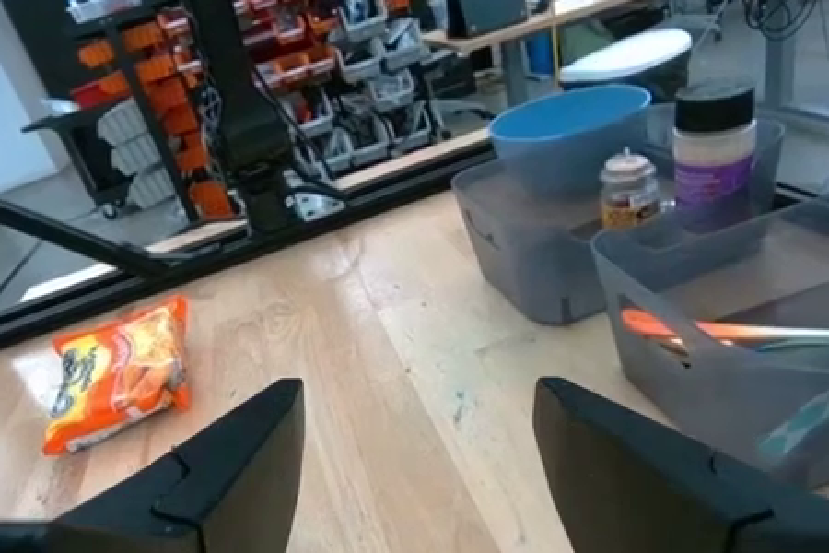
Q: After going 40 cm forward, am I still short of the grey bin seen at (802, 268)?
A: No.
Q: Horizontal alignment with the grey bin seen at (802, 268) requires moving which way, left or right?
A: right
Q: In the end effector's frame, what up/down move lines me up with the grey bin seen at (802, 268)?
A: 6.0 cm down.
